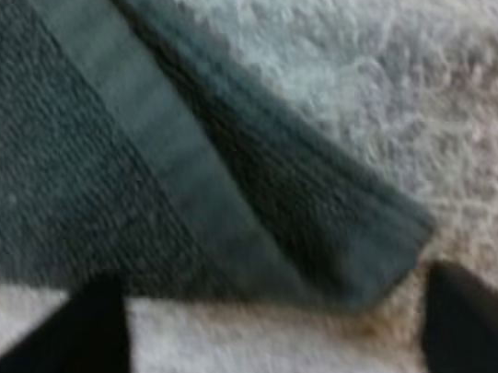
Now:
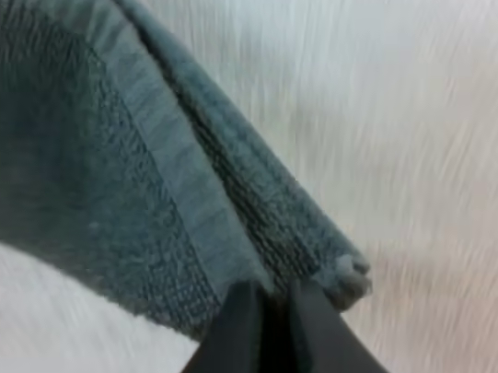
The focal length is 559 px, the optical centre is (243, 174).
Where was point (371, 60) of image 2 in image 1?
out of view
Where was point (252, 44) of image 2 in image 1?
out of view
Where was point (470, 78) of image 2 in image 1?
out of view
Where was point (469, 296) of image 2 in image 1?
out of view
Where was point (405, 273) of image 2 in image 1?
out of view
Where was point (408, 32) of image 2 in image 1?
out of view
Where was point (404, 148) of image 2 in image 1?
out of view
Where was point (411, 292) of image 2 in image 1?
out of view
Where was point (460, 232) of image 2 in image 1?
out of view
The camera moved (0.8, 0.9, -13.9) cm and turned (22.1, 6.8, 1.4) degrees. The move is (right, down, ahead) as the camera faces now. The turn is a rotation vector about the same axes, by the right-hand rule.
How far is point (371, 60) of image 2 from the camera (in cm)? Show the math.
Same point in image 1: out of view, so can't triangulate
Depth by eye ≈ 27.2 cm
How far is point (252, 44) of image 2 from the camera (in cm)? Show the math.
Same point in image 1: out of view, so can't triangulate
Depth by eye ≈ 27.8 cm
